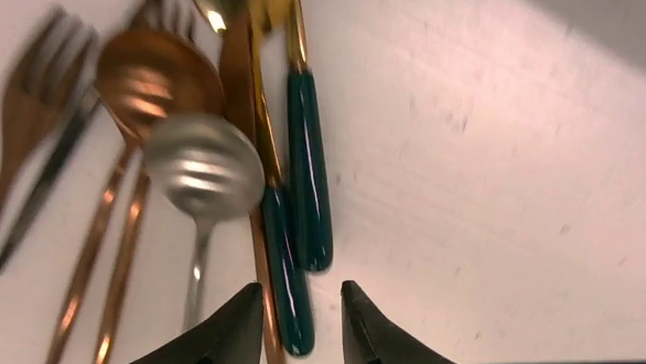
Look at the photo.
[request] Poking the fork @ <40, 88> so it moves toward the image's vertical centre line: right or left side?
[reply] left
[request] Would sliding the silver spoon @ <203, 164> a little rightward in the image bring it nearer to the fork @ <40, 88>?
[reply] no
[request] A vertical line starts at the photo's centre and slides sideways. To cross the silver spoon @ <203, 164> before reaching a side edge, which way should it slide, left or right?
[reply] left
